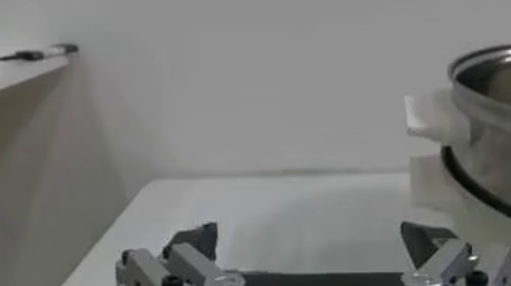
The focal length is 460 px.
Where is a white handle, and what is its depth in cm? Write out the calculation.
Position in the image: (436, 119)
Opposite edges: (406, 117), (464, 117)
Size in the image = 464 - 406 = 58 px
Real size ≈ 4.2 cm
Distance from the camera = focal length × real size / size in the image = 460 × 4.2 / 58 = 33.3 cm
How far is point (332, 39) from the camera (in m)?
0.644
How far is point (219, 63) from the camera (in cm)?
67.4
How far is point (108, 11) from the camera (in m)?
0.669
